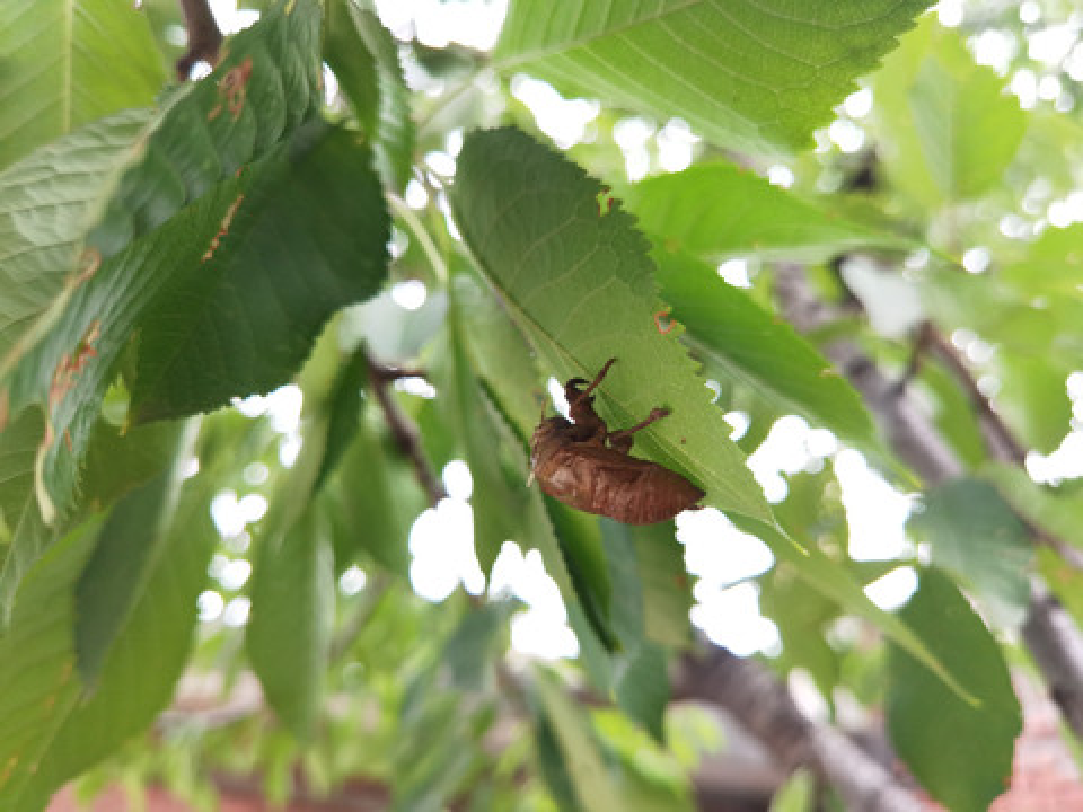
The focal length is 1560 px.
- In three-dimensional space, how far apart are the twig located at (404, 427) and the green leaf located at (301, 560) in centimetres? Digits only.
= 4.3
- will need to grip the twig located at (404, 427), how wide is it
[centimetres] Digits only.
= 0.6
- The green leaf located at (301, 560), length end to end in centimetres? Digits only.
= 8.9
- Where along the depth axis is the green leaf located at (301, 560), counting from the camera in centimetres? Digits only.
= 34.5
